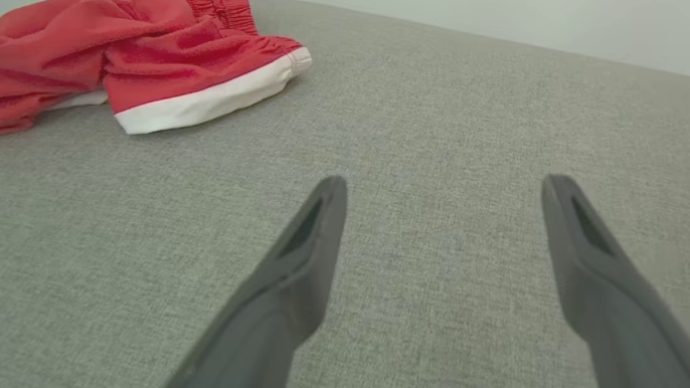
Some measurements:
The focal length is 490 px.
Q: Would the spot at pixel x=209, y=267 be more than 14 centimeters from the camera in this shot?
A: yes
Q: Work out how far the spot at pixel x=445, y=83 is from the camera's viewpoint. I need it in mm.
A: 332
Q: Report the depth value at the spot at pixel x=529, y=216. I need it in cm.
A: 23
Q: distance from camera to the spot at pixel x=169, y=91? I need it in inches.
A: 11
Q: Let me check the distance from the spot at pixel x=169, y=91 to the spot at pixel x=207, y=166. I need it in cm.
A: 5
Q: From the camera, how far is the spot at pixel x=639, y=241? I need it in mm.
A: 215
